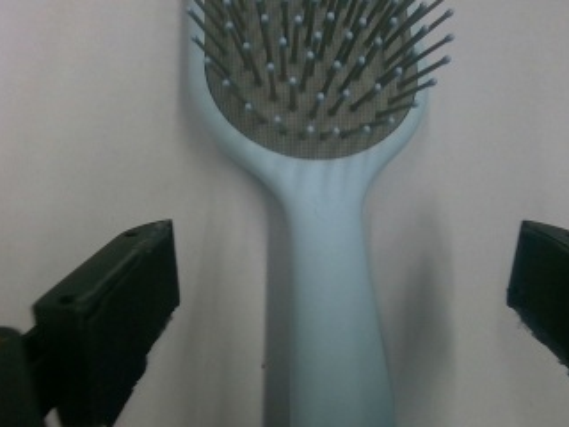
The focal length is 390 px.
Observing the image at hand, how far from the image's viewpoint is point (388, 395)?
0.10 m

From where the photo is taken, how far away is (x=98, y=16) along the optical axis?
135 millimetres

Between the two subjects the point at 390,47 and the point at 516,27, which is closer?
the point at 390,47

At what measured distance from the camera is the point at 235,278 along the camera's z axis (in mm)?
118

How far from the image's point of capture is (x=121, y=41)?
5.25 inches

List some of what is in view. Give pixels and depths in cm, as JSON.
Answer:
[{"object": "handle", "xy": [324, 267], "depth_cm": 10.1}]

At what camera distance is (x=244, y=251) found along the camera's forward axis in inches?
4.72

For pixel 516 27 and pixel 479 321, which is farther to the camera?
pixel 516 27

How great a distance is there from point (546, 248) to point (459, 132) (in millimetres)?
67

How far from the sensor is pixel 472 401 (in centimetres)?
11.3

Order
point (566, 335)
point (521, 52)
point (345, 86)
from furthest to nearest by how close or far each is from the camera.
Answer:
point (521, 52)
point (345, 86)
point (566, 335)

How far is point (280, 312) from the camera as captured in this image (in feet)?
0.38

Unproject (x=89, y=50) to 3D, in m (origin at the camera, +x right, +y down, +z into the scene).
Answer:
(-0.065, -0.054, 0.132)

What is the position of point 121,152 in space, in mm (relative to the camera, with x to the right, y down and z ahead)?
(-51, -19, 125)

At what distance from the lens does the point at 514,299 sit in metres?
0.09

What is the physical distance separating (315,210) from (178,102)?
61 mm

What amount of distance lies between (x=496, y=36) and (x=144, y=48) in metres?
0.13

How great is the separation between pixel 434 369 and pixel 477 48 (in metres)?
0.12
